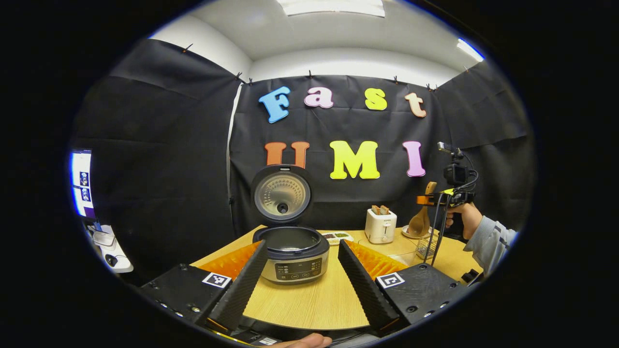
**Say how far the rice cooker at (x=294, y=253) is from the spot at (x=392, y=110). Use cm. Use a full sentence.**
Between the rice cooker at (x=294, y=253) and the spot at (x=392, y=110), the distance is 120.7 centimetres.

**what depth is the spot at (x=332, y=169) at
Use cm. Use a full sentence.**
The range from the camera to the spot at (x=332, y=169) is 100.3 centimetres.

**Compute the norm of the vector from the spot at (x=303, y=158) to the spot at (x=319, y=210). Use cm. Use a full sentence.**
distance from the spot at (x=303, y=158) to the spot at (x=319, y=210) is roughly 39.9 centimetres

